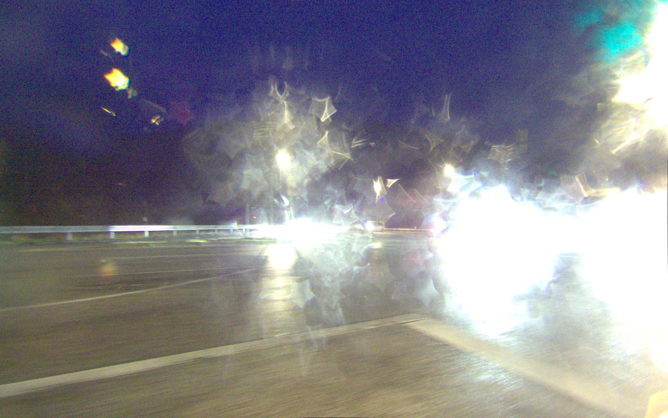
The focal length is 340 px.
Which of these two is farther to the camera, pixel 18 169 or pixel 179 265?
pixel 18 169

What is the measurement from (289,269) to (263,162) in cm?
1116

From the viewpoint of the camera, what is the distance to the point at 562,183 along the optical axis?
660 inches

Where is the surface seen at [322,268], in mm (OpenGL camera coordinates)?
(-372, -1427, -8918)

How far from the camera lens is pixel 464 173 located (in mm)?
32788

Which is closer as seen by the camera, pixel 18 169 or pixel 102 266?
pixel 102 266

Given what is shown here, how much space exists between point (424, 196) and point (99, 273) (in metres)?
30.3

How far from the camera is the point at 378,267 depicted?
29.8ft

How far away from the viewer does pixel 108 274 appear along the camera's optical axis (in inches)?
291

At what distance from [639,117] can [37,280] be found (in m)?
21.3

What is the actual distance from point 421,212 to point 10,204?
30.9 m

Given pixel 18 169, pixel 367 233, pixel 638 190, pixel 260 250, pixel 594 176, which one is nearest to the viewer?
pixel 260 250

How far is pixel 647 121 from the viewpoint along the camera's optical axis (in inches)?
575

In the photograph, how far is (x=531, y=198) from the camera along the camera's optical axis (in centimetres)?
3121

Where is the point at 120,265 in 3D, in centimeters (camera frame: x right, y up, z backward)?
(-552, -132, -876)

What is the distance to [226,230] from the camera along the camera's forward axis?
91.6 feet

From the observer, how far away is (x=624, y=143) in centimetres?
1524

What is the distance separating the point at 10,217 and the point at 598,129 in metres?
29.0

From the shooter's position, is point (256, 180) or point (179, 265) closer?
point (179, 265)

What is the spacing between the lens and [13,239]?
1531 centimetres

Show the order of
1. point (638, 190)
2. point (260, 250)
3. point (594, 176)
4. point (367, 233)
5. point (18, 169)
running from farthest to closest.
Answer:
point (18, 169), point (367, 233), point (594, 176), point (638, 190), point (260, 250)

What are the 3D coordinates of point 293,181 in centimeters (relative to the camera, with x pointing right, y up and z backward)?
(-228, 154, -1828)

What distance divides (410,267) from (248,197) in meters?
11.7
